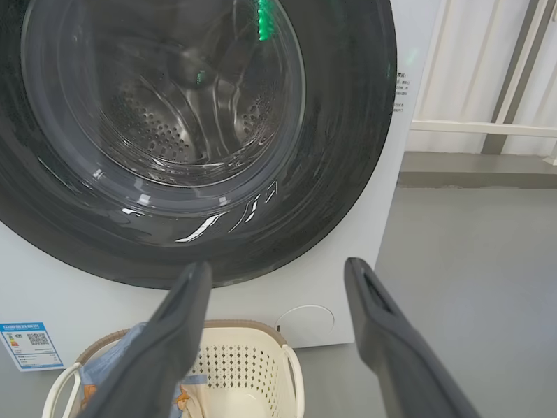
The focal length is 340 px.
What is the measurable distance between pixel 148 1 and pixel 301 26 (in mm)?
157

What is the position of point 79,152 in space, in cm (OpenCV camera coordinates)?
(-23.0, -6.6, 39.9)

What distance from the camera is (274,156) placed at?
439 mm

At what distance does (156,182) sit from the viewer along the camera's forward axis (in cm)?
44.5

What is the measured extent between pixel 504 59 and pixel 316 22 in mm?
1277

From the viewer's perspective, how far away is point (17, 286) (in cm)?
45.6

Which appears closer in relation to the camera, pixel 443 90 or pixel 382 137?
pixel 382 137

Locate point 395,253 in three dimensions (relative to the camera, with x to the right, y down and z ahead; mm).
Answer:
(316, 122, 925)

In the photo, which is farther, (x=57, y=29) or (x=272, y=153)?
(x=272, y=153)

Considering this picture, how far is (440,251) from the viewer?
3.089ft

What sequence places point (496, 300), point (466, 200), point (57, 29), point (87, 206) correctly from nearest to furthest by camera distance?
point (57, 29)
point (87, 206)
point (496, 300)
point (466, 200)

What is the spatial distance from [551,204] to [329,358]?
1.103 metres

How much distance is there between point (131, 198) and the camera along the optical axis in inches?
17.11

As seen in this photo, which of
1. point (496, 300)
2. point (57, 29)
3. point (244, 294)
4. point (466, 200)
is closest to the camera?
point (57, 29)

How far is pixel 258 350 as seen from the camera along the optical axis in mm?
518

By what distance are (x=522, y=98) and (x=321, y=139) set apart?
131.5cm

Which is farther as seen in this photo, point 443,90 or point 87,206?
point 443,90

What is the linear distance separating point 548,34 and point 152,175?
144.7 centimetres

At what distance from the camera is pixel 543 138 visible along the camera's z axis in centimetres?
139.2

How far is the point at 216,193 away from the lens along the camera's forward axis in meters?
0.458

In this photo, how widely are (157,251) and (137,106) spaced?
0.577ft

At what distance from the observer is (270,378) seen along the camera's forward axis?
519 mm

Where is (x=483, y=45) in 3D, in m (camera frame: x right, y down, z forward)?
(0.741, -0.590, 1.201)
